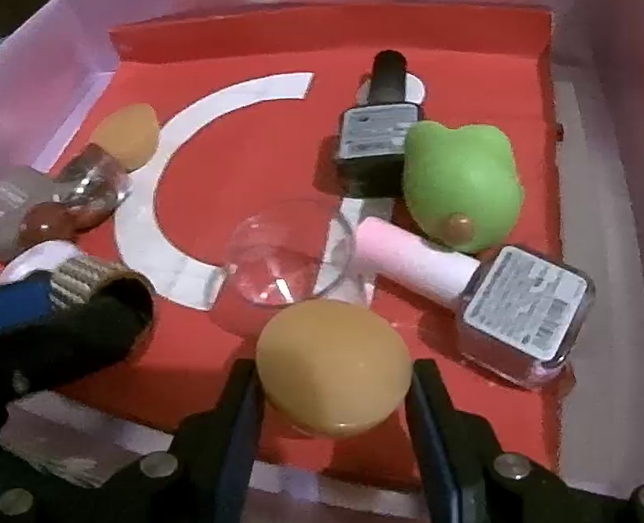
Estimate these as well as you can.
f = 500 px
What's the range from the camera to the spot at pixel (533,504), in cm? ~6.6 cm.
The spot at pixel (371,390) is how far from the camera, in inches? ~4.2 in.
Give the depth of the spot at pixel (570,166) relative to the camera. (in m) ~0.180 m.
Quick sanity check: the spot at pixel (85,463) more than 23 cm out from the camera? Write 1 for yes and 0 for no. 0
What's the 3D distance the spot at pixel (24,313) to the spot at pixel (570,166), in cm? ~20.7 cm.
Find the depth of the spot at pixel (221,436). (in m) ~0.088 m.
